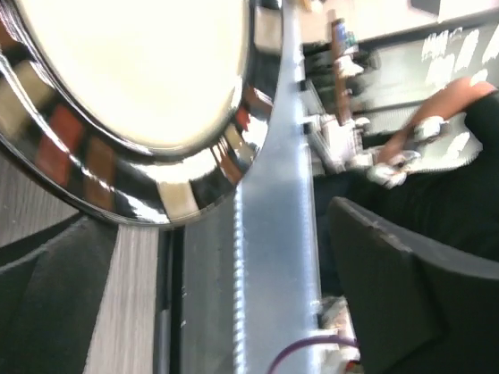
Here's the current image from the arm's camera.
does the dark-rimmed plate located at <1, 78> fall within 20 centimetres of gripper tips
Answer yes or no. Yes.
